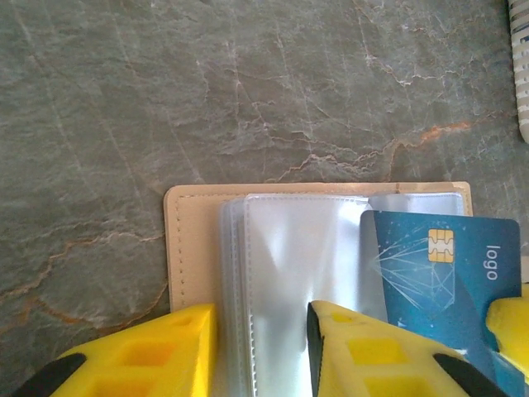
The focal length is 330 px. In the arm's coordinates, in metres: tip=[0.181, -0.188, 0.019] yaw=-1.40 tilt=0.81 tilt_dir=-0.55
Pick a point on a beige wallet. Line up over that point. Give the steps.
Beige wallet: pixel (194, 240)
Where the gripper would land: (264, 319)
Gap right in the picture ≈ -0.016 m
Gap up in the picture ≈ 0.023 m
Picture right, in the arm's axes = (cos(yaw), sin(yaw)) = (cos(-1.40), sin(-1.40)) = (0.170, -0.985)
Picture up, in the arm's axes = (-sin(yaw), cos(yaw)) = (0.985, 0.170)
Move = gap right × picture right + gap up × picture up = -0.016 × (0.170, -0.985) + 0.023 × (0.985, 0.170) = (0.020, 0.020) m
Goal = tip + move = (0.181, -0.188) + (0.020, 0.020) = (0.201, -0.168) m
Distance to move = √(0.020² + 0.020²) = 0.028 m
Already lined up (within 0.02 m)? 0.028 ≥ 0.02, so no
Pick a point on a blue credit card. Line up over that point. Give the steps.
Blue credit card: pixel (446, 265)
Where the gripper would land: (264, 319)
Gap right in the picture ≈ 0.059 m
Gap up in the picture ≈ 0.014 m
Picture right, in the arm's axes = (cos(yaw), sin(yaw)) = (cos(-1.40), sin(-1.40)) = (0.170, -0.985)
Picture up, in the arm's axes = (-sin(yaw), cos(yaw)) = (0.985, 0.170)
Move = gap right × picture right + gap up × picture up = 0.059 × (0.170, -0.985) + 0.014 × (0.985, 0.170) = (0.024, -0.056) m
Goal = tip + move = (0.181, -0.188) + (0.024, -0.056) = (0.205, -0.244) m
Distance to move = √(0.024² + (-0.056)²) = 0.061 m
Already lined up (within 0.02 m)? 0.061 ≥ 0.02, so no
